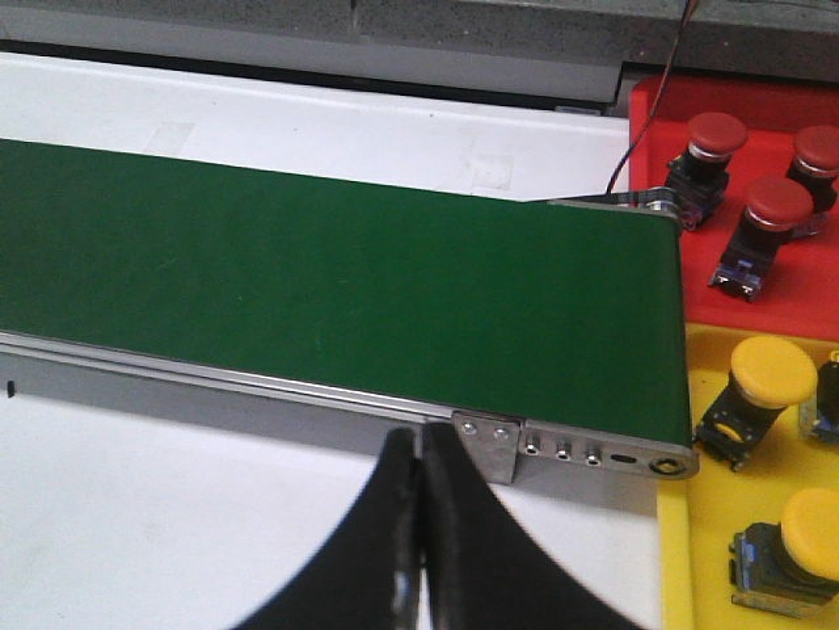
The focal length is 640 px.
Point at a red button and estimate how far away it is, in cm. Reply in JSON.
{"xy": [717, 131], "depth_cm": 41.9}
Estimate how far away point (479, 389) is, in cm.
31.6
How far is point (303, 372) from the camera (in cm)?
32.5
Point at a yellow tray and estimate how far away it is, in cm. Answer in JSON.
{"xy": [712, 505], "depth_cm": 34.5}
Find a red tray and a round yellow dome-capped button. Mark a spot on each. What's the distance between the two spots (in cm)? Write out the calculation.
Red tray: pixel (796, 302), depth ≈ 42.7 cm
Round yellow dome-capped button: pixel (774, 373), depth ≈ 30.7 cm
Difference in the image plane ≈ 8.7 cm
Depth difference = 42.7 - 30.7 = 12.0 cm
Total distance = √(difference in the image plane² + depth difference²) = √(8.7² + 12.0²) = 14.8 cm
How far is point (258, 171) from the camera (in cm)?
42.1
